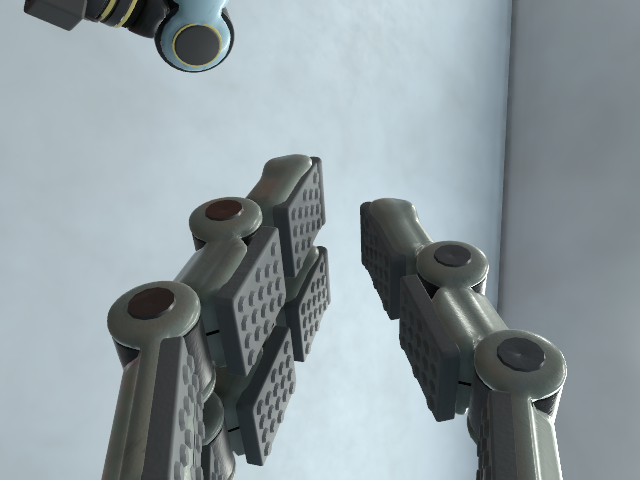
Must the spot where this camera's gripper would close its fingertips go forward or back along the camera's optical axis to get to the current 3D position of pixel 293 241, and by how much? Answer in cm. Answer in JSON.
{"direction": "back", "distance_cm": 2.1}

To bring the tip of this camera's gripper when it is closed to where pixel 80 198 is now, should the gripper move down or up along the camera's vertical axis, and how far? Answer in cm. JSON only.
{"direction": "up", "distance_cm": 9.1}

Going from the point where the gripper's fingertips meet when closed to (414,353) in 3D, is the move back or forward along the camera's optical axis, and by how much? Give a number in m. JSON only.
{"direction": "back", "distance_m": 0.031}

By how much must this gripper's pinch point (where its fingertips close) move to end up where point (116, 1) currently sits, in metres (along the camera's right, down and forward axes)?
(-0.164, -0.187, 0.305)

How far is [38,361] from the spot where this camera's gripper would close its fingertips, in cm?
119.7

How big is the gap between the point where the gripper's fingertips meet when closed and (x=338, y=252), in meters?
1.59

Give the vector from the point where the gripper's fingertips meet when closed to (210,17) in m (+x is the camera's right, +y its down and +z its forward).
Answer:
(-0.096, -0.185, 0.333)

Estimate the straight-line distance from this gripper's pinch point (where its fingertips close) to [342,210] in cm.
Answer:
161.2

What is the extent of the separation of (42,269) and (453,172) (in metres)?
1.46

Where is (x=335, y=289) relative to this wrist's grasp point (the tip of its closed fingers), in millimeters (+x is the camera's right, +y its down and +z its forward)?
(40, 144, 1568)

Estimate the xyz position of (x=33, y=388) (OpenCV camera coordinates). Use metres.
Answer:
(-0.572, 0.297, 1.160)

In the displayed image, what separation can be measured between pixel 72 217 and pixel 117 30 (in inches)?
17.50

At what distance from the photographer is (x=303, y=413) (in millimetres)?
1605

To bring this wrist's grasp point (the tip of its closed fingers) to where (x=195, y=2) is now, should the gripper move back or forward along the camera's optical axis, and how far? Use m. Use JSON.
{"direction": "forward", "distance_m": 0.320}

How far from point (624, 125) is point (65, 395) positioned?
193.7cm

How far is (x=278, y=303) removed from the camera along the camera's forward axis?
0.387ft

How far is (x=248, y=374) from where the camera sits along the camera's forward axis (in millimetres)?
116

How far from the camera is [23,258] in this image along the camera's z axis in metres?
1.16

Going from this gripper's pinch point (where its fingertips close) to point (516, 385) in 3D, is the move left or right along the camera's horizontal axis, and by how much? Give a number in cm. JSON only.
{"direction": "right", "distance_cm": 2.5}

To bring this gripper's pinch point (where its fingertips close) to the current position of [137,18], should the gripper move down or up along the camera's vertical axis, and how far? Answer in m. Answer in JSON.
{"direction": "up", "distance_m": 0.180}
